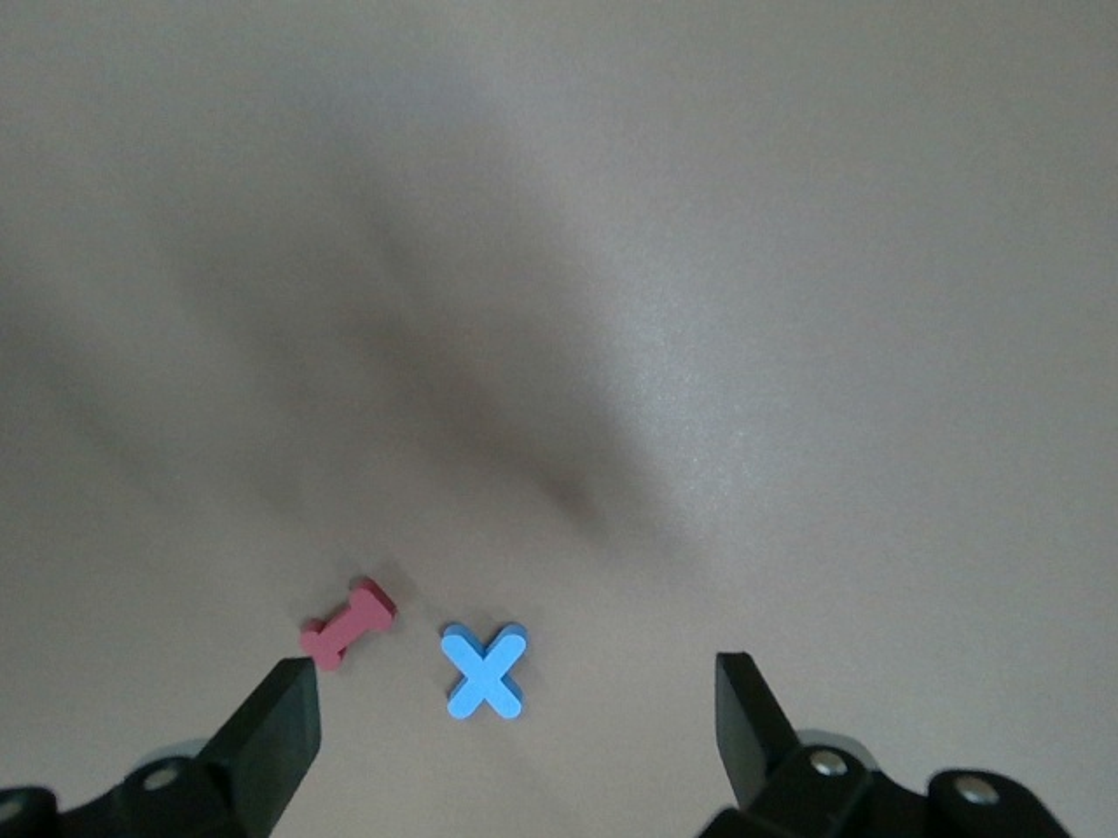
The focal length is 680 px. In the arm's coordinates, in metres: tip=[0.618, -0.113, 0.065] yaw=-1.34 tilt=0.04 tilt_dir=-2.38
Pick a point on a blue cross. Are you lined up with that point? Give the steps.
Blue cross: at (483, 667)
Spot straight below the gripper: (524, 564)
Error right in the picture: about -0.014 m
Error up in the picture: about -0.035 m
Picture right, in the arm's axes = (cos(yaw), sin(yaw)) = (cos(-1.34), sin(-1.34)) = (0.229, -0.973)
Picture up, in the arm's axes = (-sin(yaw), cos(yaw)) = (0.973, 0.229)
Move = error right * picture right + error up * picture up = -0.014 * (0.229, -0.973) + (-0.035) * (0.973, 0.229) = (-0.037, 0.006) m
Goal = tip + move = (0.618, -0.113) + (-0.037, 0.006) = (0.581, -0.107) m
Length of the move = sqrt((-0.037)^2 + 0.006^2) = 0.037 m
Lined up (within 0.02 m)? 0.037 >= 0.02, so no
